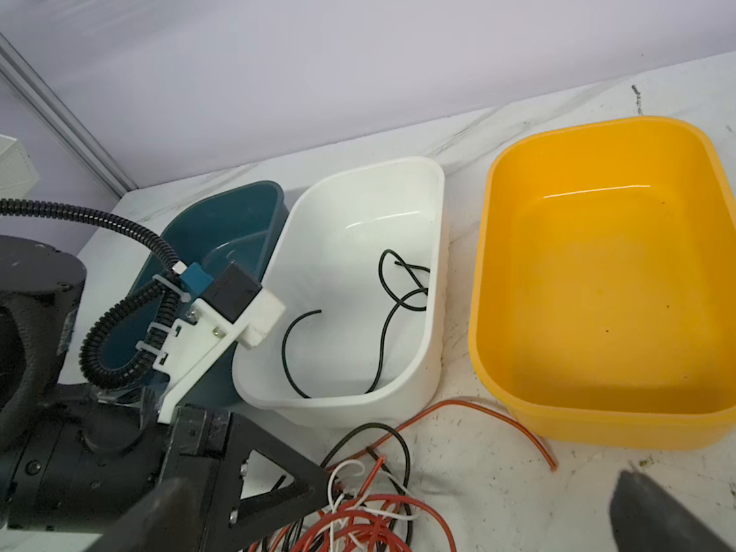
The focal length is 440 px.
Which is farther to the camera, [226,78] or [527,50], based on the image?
[226,78]

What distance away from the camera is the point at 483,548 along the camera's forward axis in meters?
0.27

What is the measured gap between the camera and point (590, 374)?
0.30m

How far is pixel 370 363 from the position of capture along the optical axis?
38.2cm

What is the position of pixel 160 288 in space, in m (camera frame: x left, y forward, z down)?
(0.104, 0.232, 0.005)

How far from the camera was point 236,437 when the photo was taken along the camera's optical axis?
24.0 cm

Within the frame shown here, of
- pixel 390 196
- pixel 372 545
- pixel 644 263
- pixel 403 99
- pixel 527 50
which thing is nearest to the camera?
pixel 372 545

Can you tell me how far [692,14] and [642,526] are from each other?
1.847ft

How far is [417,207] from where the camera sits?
46.2cm

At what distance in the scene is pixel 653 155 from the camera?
347 millimetres

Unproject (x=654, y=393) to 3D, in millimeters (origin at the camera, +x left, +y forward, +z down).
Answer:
(-185, 278, 70)

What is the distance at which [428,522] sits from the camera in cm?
29.4

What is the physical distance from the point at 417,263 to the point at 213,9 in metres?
0.43

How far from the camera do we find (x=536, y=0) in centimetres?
46.9

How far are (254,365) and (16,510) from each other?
0.605ft

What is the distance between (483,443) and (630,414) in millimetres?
111

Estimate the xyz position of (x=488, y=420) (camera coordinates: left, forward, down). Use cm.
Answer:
(-8.6, 31.5, 9.5)

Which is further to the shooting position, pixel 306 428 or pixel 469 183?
pixel 469 183

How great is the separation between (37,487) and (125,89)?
0.68 meters

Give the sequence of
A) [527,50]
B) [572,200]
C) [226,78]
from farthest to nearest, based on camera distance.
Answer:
1. [226,78]
2. [527,50]
3. [572,200]

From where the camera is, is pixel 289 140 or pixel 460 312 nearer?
pixel 460 312

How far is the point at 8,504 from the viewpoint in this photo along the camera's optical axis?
18.6cm
